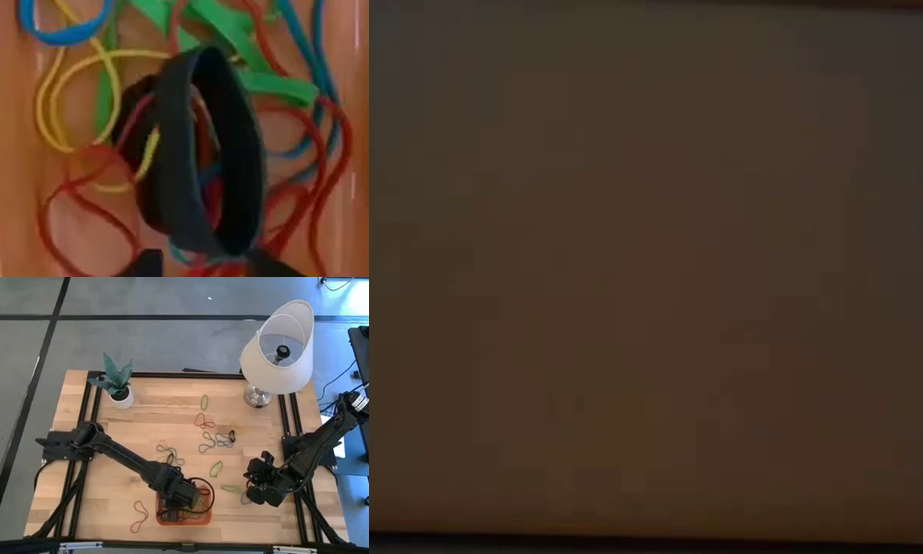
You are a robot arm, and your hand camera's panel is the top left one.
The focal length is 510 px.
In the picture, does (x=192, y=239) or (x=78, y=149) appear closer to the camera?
(x=192, y=239)

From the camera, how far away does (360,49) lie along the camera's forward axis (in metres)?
0.190

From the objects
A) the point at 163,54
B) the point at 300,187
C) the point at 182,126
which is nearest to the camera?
the point at 182,126

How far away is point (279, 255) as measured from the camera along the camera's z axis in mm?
194

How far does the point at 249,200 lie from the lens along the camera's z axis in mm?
145

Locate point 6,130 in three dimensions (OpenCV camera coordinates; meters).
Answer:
(-0.051, -0.002, 0.144)

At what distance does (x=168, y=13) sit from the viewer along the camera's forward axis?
167 mm

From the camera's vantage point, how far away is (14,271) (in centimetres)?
13.8

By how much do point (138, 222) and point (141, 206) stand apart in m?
0.017

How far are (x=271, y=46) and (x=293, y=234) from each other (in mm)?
69

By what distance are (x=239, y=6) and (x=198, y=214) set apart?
0.075 meters

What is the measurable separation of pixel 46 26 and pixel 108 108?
35 mm

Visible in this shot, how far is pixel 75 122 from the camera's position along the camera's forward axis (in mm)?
173

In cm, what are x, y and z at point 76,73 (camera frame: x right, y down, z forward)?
(-3.6, -2.1, 17.1)

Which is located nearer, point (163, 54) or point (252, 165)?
point (252, 165)

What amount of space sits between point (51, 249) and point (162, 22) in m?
0.086

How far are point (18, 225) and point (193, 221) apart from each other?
52mm

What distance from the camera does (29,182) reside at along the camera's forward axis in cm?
16.3

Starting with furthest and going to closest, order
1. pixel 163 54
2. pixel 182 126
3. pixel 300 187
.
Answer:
pixel 300 187 → pixel 163 54 → pixel 182 126

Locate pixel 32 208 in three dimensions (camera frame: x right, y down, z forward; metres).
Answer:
(-0.050, 0.023, 0.165)

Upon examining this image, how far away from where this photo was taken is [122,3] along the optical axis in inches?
6.70

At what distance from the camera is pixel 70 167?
0.575 ft

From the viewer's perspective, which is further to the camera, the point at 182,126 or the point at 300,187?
the point at 300,187
